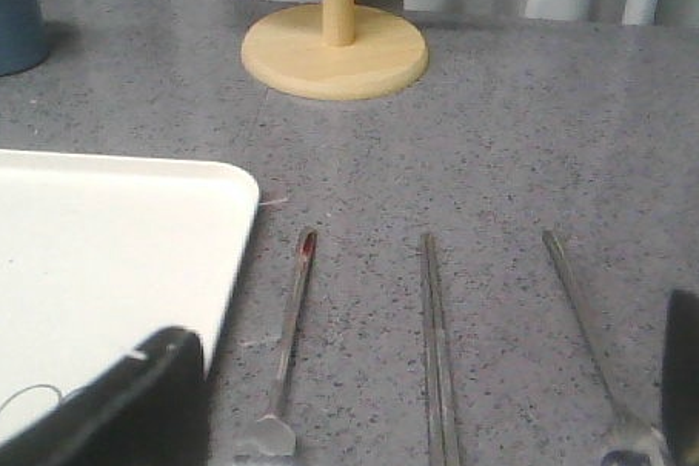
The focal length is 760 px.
> Suppose a robot must pull the plate at 71,256, not push it, so it ends up further off-centre in the image. Which side of the plate at 71,256 should the gripper hold, left or right?
Left
> After a horizontal flip (left swapped with right), which half of the image would the part of the plate at 71,256 be in, right or left?
Right
